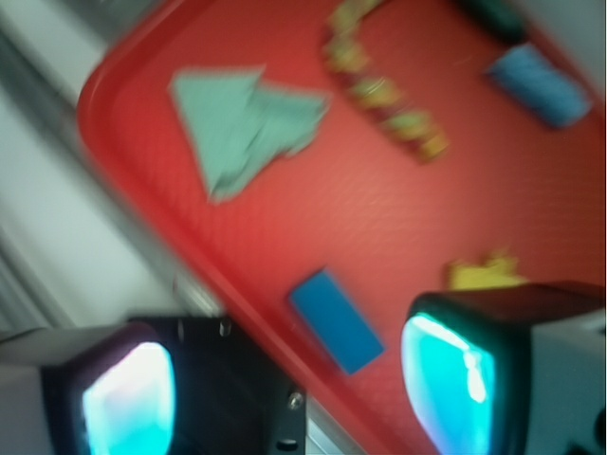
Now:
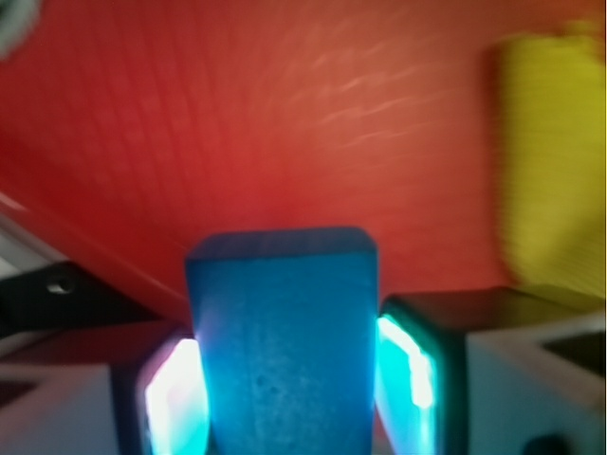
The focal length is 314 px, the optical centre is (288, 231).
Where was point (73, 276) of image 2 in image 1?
[228, 330]
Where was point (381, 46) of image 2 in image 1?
[418, 248]
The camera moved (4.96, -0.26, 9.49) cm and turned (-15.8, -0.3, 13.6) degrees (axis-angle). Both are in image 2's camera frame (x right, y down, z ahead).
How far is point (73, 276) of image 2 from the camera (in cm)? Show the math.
Match in image 1: (228, 330)
Lens distortion: too large to triangulate
Depth by eye ≈ 10.7 cm
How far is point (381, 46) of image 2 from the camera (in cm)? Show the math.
Match in image 1: (418, 248)
Lens distortion: too large to triangulate
Depth by eye ≈ 10.2 cm
